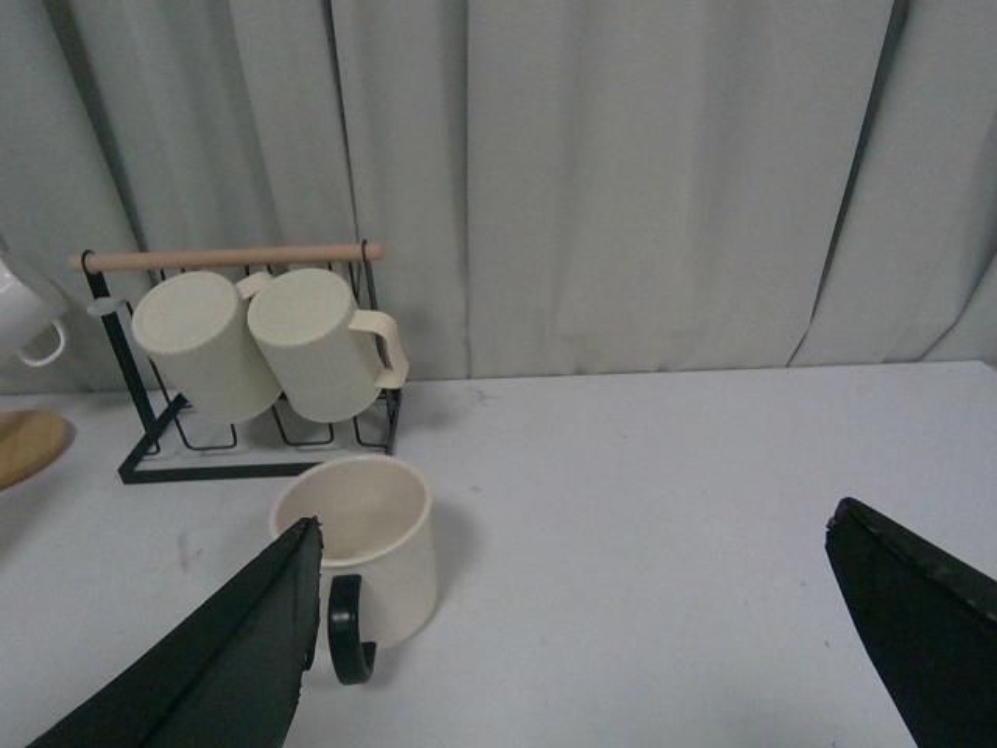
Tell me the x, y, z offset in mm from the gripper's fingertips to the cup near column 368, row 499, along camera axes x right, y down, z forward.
-94, 55, 307

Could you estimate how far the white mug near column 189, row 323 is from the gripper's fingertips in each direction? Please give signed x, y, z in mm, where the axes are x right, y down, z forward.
-221, -63, 324

